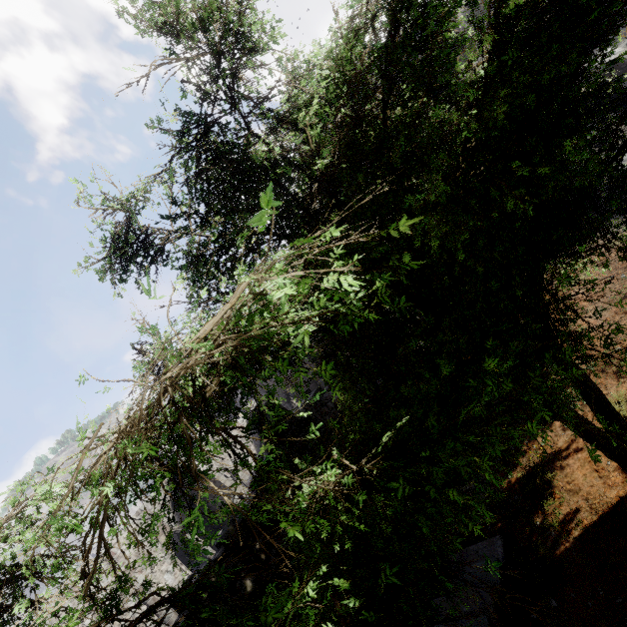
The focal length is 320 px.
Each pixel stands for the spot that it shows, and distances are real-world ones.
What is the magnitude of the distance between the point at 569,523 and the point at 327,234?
9.98 metres

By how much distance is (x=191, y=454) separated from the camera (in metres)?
1.48

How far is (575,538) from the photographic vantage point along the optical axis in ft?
23.6

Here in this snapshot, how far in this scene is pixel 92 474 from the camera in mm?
2022

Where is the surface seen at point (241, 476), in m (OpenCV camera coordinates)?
(-6.39, 14.17, 27.98)

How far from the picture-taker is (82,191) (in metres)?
3.60

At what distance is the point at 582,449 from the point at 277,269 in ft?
34.5

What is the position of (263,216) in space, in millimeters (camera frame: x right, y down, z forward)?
(-196, -376, 1218)

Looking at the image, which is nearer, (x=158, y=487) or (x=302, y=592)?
(x=158, y=487)

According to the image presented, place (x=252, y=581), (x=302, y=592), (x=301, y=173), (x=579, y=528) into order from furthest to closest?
(x=579, y=528)
(x=252, y=581)
(x=301, y=173)
(x=302, y=592)

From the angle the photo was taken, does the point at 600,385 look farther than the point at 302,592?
Yes

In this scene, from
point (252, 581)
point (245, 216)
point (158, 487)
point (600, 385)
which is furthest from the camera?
point (600, 385)

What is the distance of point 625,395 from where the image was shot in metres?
8.33

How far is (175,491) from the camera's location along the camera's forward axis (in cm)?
235

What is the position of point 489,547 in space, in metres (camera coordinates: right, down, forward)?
(4.63, 6.14, 8.49)

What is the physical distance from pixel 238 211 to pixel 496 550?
402 inches

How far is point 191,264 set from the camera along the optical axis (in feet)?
17.3

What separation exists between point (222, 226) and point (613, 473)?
400 inches

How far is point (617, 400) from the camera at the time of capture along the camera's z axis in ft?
27.6

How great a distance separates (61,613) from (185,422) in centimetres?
2616

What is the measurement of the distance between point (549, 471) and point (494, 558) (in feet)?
8.87

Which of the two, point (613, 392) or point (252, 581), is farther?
point (613, 392)

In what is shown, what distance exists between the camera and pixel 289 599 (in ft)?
5.47
